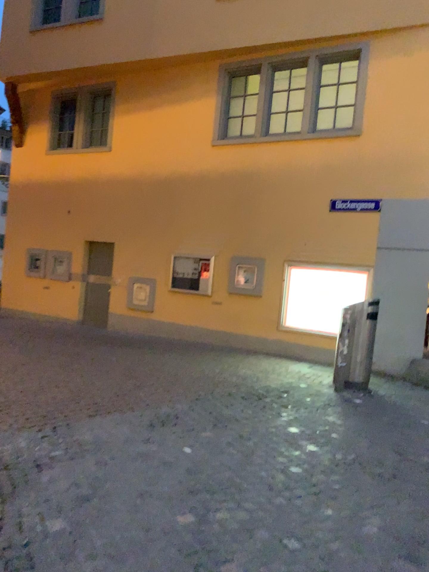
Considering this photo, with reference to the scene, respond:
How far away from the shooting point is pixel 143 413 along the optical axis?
440 cm

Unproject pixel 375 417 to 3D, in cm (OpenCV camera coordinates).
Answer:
(169, 145, 498)

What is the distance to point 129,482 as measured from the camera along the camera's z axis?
2.96m

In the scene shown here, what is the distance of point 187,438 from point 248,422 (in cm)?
76

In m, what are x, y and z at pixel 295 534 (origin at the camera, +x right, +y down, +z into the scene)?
(0.43, 1.35, 2.53)

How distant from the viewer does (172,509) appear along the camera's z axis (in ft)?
8.75

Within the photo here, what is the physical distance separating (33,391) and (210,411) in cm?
179

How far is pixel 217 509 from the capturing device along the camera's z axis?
8.87 ft

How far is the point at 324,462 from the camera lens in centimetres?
359

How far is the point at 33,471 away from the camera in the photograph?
9.89 feet

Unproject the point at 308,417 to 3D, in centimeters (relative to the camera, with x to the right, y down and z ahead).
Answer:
(94, 137, 472)

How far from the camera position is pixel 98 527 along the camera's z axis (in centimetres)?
243

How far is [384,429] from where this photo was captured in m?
4.61

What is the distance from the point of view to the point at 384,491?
318 cm

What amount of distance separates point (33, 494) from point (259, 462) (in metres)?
1.56
